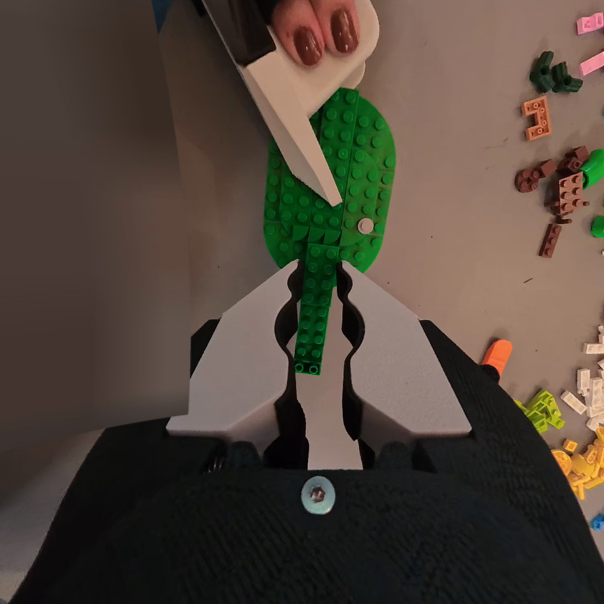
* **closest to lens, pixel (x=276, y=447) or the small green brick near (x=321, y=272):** the small green brick near (x=321, y=272)
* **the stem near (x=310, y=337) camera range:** 16.6 centimetres
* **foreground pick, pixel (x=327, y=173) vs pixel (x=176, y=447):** pixel (x=176, y=447)
